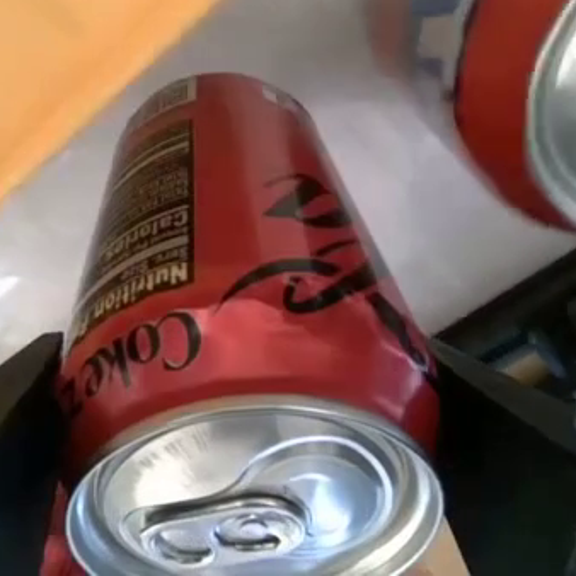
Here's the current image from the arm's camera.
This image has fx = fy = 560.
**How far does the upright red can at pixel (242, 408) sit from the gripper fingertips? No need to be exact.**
around 4 cm

